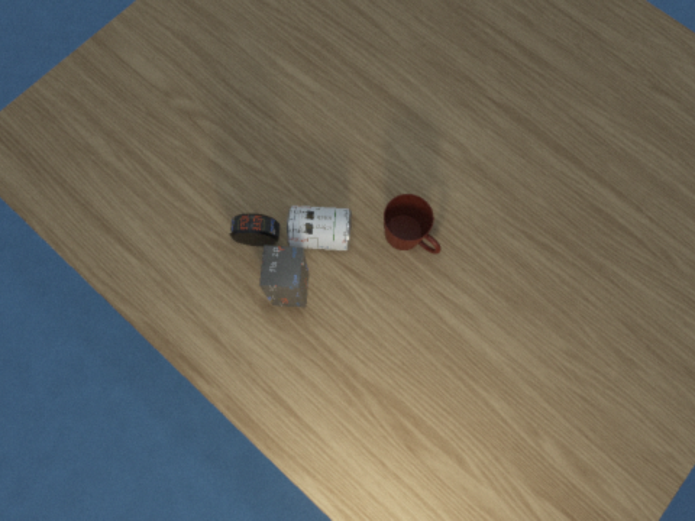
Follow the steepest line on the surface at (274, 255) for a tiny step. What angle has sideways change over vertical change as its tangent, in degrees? 90
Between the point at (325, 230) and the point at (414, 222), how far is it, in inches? 7
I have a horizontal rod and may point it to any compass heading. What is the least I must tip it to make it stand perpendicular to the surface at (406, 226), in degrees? 89
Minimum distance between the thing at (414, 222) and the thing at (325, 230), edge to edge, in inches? 2
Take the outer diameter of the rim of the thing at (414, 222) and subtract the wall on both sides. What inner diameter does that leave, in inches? 3
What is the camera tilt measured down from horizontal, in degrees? 74
